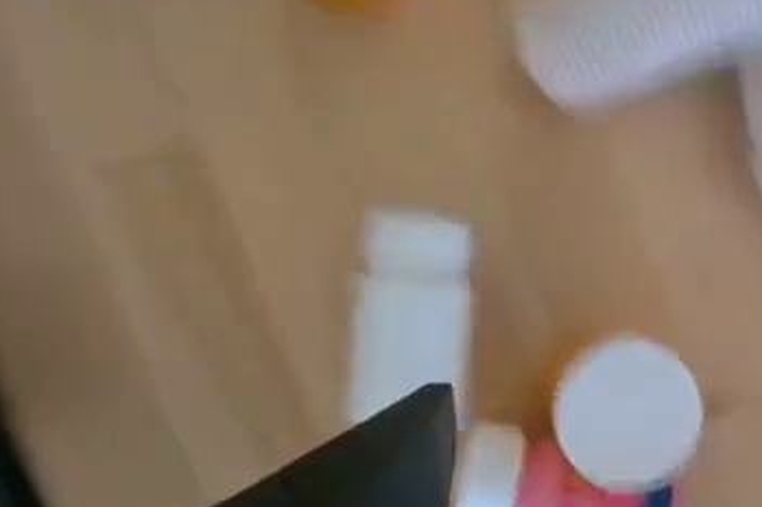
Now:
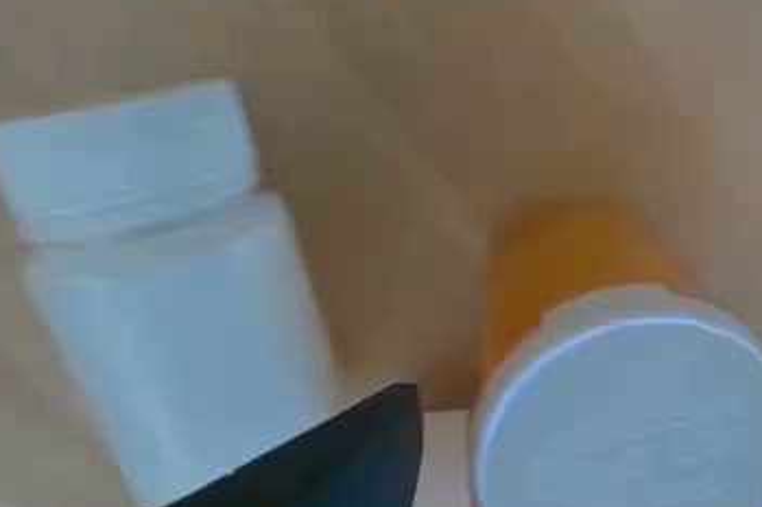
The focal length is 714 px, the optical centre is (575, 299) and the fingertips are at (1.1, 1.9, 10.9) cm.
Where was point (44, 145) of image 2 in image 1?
[402, 225]
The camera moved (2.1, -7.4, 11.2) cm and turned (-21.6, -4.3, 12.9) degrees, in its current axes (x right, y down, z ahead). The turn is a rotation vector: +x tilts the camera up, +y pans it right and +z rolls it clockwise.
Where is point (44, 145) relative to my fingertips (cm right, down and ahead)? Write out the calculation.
Match in image 1: (402, 225)
Lens distortion: small
With the camera's turn undone = (402, 225) rotated by (21.6, 4.3, -12.9) degrees = (397, -26)
Parallax in x = 397 - 44 = 353 px
Pixels from centre = 397 - 575 = -178 px
Depth = (focal length * move right - pixels from centre * move ahead) / parallax = (714 * 2.1 - (-178) * 11.2) / 353 = (1499.4 - (-1993.6)) / 353 = 3493 / 353 = 9.9 cm
Right of the camera ≈ -7.5 cm
Down from the camera ≈ -2.2 cm
From the fingertips = (right, down, depth) - fingertips = (-7.5, -2.2, 9.9) - (1.1, 1.9, 10.9) = (-8.6, -4.1, -1.0) cm
Between the fingers? no
